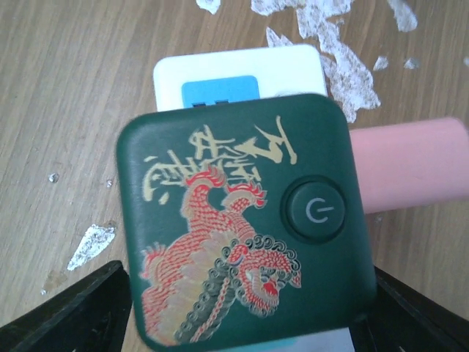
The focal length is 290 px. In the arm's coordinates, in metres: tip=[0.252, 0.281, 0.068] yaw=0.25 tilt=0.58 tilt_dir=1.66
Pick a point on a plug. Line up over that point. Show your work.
Plug: at (245, 228)
Where the gripper would land: (237, 275)
Offset right in the image ≈ -0.002 m
Offset up in the image ≈ 0.018 m
Image right, in the arm's axes = (cos(yaw), sin(yaw)) = (cos(0.25), sin(0.25)) = (0.969, 0.247)
Image up, in the arm's axes = (-sin(yaw), cos(yaw)) = (-0.247, 0.969)
Move = offset right × image right + offset up × image up = -0.002 × (0.969, 0.247) + 0.018 × (-0.247, 0.969) = (-0.006, 0.017) m
Goal = tip + move = (0.252, 0.281) + (-0.006, 0.017) = (0.246, 0.298) m
Length of the move = √((-0.006)² + 0.017²) = 0.018 m
Lined up before moving (within 0.02 m)? 0.018 < 0.02, so yes
